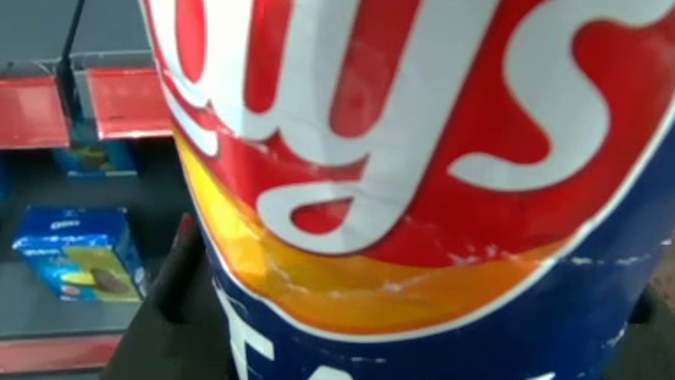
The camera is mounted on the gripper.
Which is closest to the camera between the point at (x=46, y=219) and the point at (x=6, y=124)? Format: JSON
=> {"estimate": "point at (x=6, y=124)"}
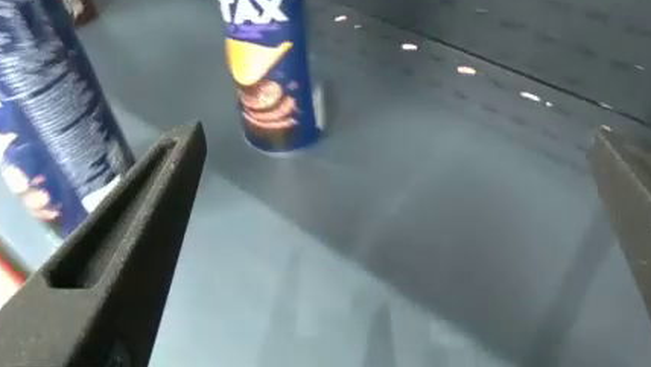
Which is closest to the camera between the point at (x=367, y=55) and the point at (x=575, y=361)? Format: JSON
=> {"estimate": "point at (x=575, y=361)"}
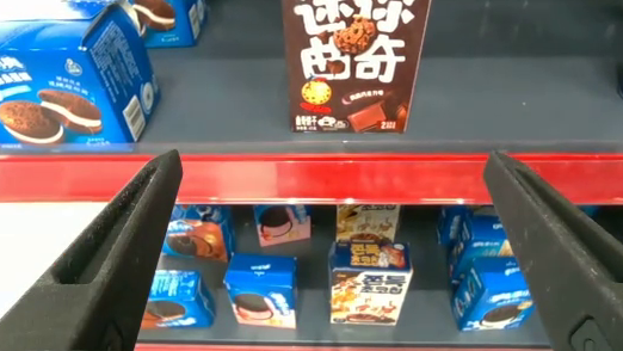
Which is closest to the camera between the point at (x=307, y=265) and the point at (x=567, y=272)? Format: JSON
=> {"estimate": "point at (x=567, y=272)"}
